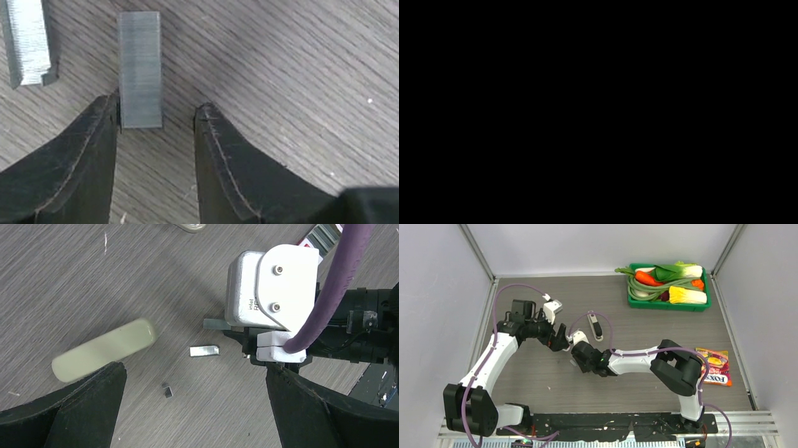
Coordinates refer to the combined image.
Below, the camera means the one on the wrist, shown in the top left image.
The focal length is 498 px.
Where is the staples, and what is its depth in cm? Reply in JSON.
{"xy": [139, 69], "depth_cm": 15.0}
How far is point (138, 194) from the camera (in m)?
0.155
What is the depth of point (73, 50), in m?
0.150
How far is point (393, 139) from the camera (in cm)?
15.5
